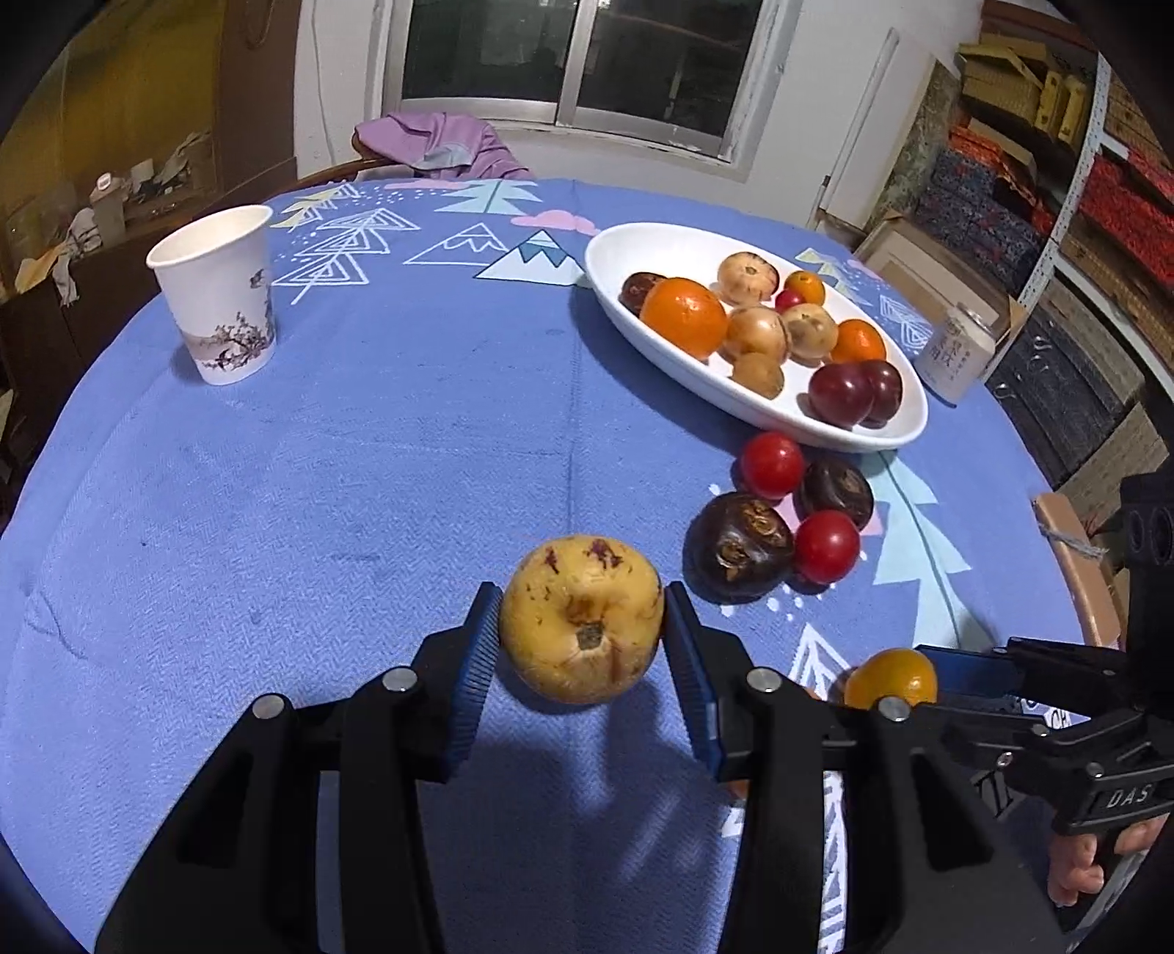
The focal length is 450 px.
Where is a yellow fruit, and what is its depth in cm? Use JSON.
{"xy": [582, 618], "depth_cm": 10.2}
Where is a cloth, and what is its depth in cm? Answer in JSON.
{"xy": [367, 478], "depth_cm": 17.0}
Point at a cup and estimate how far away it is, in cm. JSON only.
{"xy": [217, 294], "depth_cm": 15.0}
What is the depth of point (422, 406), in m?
0.201
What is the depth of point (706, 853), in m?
0.103
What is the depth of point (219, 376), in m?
0.183
